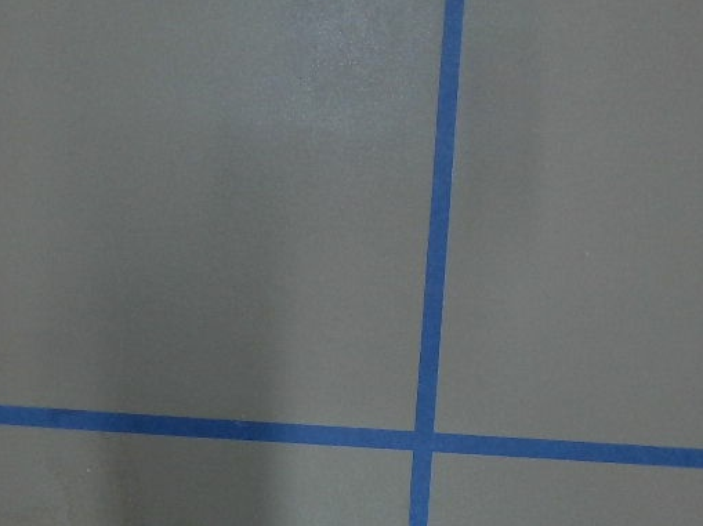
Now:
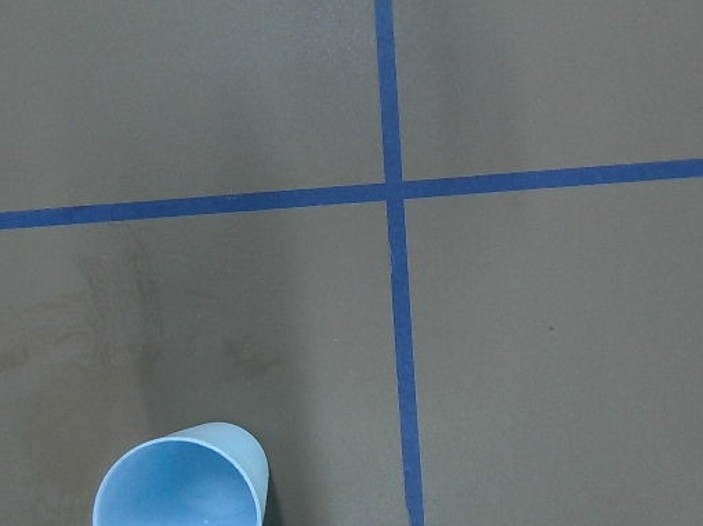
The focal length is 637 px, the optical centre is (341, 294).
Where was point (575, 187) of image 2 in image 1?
[617, 464]
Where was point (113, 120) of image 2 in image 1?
[122, 320]
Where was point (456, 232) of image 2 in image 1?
[484, 496]
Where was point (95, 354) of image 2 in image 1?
out of view
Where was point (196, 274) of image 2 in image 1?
[190, 504]
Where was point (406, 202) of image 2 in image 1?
[435, 456]
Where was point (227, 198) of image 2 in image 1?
[237, 424]
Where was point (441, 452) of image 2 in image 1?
out of view
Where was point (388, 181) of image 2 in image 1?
[418, 430]
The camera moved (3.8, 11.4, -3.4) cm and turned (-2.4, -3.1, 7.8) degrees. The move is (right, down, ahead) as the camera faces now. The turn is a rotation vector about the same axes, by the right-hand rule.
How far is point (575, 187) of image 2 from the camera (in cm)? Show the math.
In image 1: (617, 464)
Lens distortion: small
Corrected for the turn = (617, 464) rotated by (2.4, 3.1, -7.8) degrees = (675, 398)
Parallax in y = 398 - 187 = 211 px
Pixels from centre = 398 - 294 = 104 px
Depth = (focal length × move down - pixels from centre × move ahead) / parallax = (637 × 11.4 - 104 × (-3.4)) / 211 = (7261.8 - (-353.6)) / 211 = 7615.4 / 211 = 36.1 cm
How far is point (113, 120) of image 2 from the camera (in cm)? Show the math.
In image 1: (122, 320)
Lens distortion: small
Corrected for the turn = (122, 320) rotated by (2.4, 3.1, -7.8) degrees = (164, 320)
Parallax in y = 320 - 120 = 200 px
Pixels from centre = 320 - 294 = 26 px
Depth = (focal length × move down - pixels from centre × move ahead) / parallax = (637 × 11.4 - 26 × (-3.4)) / 200 = (7261.8 - (-88.4)) / 200 = 7350.2 / 200 = 36.8 cm
